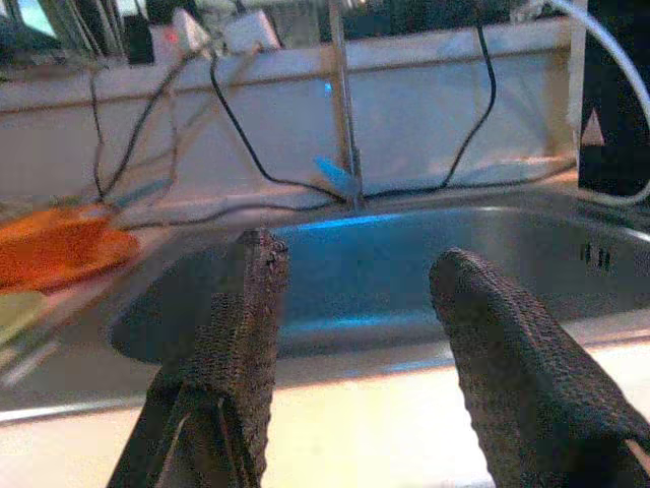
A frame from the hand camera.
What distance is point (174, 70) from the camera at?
Approx. 56.8 cm.
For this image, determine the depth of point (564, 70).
Approx. 59.8 cm.
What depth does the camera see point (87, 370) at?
Approx. 25.1 cm.
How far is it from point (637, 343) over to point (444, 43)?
Approx. 49.7 cm.
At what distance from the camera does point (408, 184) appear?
Approx. 64.1 cm.
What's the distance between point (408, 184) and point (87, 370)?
Approx. 50.7 cm.
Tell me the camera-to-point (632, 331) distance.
Approx. 20.0 cm.
